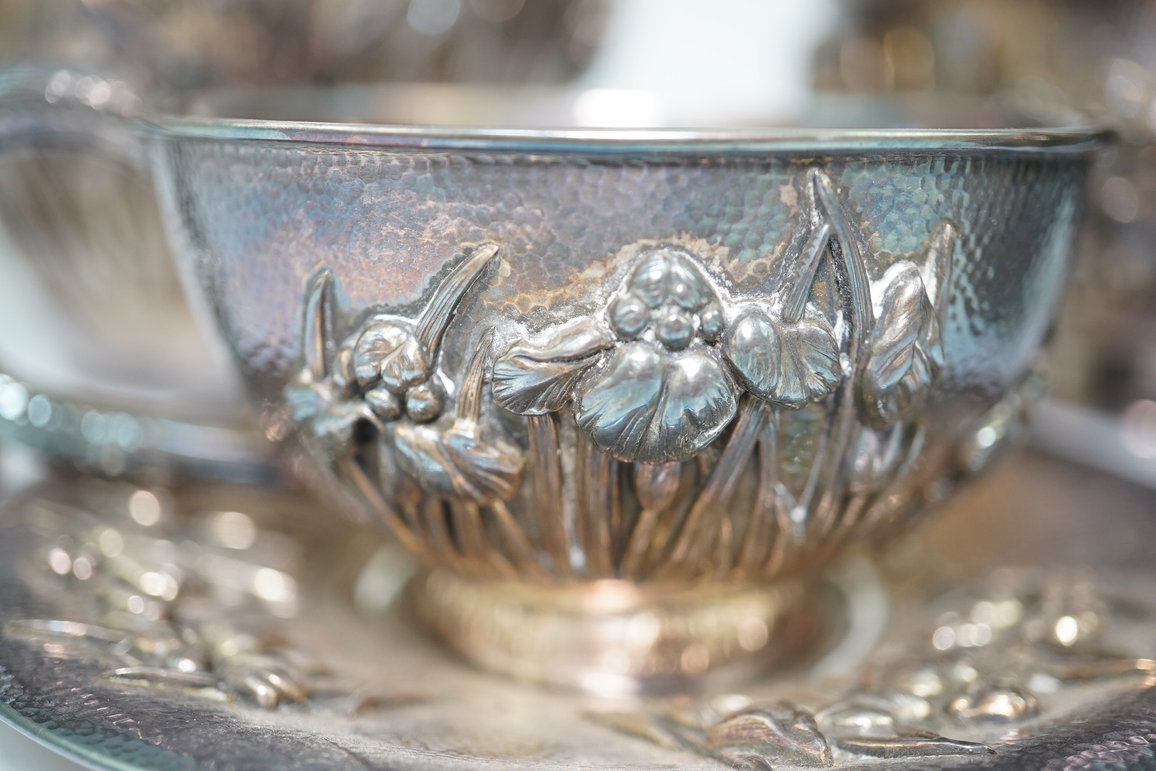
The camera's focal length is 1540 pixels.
Query: Which of the two, the bowl foot or the silver bowl, is further from the camera?
Result: The bowl foot.
Query: How long is the bowl foot from one end to the other, in inches?
Result: 1.9 inches.
Query: From where this photo was taken, how far away is the bowl rim, in inches?
Result: 5.6 inches.
Query: how long is the thing, the bowl rim
Answer in inches.
Result: 3.6 inches.
